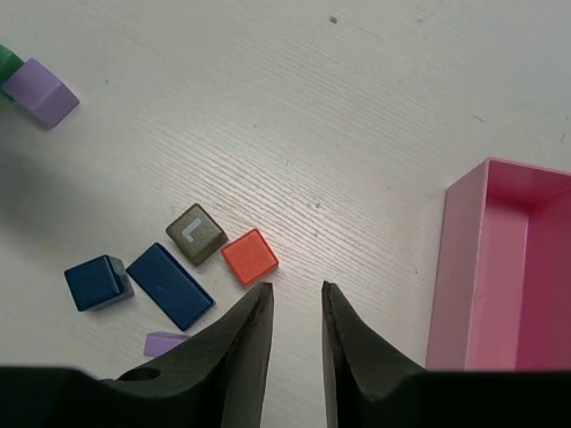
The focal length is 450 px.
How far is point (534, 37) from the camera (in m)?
0.387
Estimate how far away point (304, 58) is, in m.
0.364
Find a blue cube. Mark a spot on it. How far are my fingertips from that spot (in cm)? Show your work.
Where the fingertips would meet: at (296, 294), depth ≈ 14.9 cm
Blue cube: at (99, 283), depth ≈ 29.6 cm
Forward = object depth − fingertip depth = 29.6 − 14.9 = 14.7 cm
Right of the fingertips ≈ -13.6 cm
Down from the fingertips ≈ 1.0 cm
Straight-line distance = √(forward² + right² + down²) = √(14.7² + (-13.6)² + 1.0²) = 20.1 cm
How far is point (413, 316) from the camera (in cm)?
34.2
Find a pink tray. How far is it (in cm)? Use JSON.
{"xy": [508, 303], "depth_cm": 34.8}
